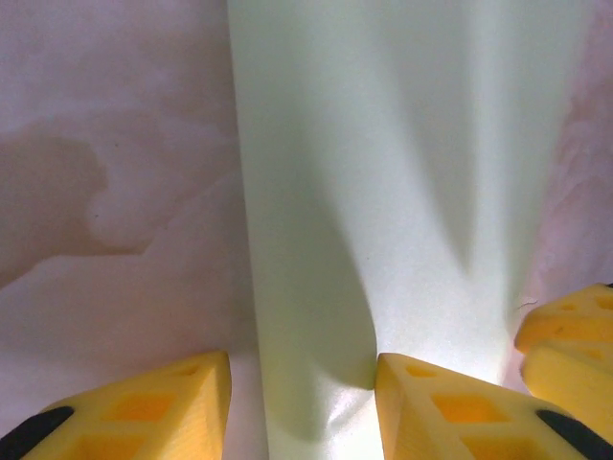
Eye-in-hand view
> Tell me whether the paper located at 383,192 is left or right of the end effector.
Right
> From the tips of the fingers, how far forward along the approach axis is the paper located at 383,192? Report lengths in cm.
2.8 cm
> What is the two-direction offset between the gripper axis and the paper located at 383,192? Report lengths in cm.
Right 2.2 cm, up 3.7 cm
